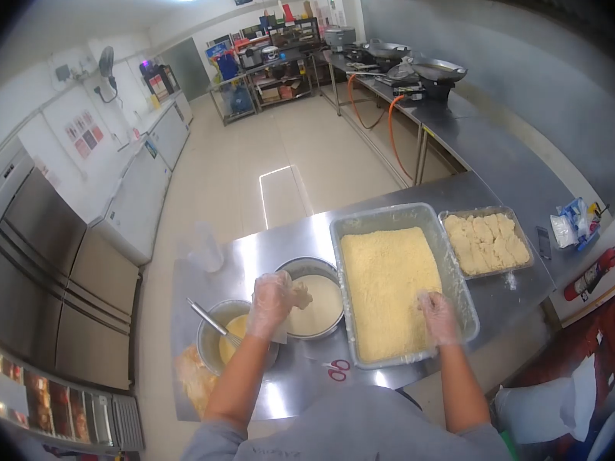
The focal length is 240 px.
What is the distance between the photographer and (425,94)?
1.559 m

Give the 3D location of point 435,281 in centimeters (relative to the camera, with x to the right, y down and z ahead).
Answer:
(39.6, 15.8, 64.4)

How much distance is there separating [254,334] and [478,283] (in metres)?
0.704

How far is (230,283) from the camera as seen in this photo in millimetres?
954

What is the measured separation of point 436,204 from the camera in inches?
34.62

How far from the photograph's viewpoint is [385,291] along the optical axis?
2.205 ft

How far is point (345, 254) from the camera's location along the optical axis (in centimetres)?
74.5

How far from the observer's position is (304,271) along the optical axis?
75.0 cm

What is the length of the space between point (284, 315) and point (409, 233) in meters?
0.515

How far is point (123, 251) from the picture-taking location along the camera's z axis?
6.518 ft

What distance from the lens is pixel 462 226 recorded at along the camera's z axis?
760 mm

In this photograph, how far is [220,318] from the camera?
65.7 centimetres

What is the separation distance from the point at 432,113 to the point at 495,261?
4.909ft

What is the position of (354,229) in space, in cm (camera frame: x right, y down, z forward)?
(15.0, -0.3, 75.6)

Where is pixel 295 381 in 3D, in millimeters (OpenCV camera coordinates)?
(-38, 450, 604)

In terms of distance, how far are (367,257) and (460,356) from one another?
424 mm
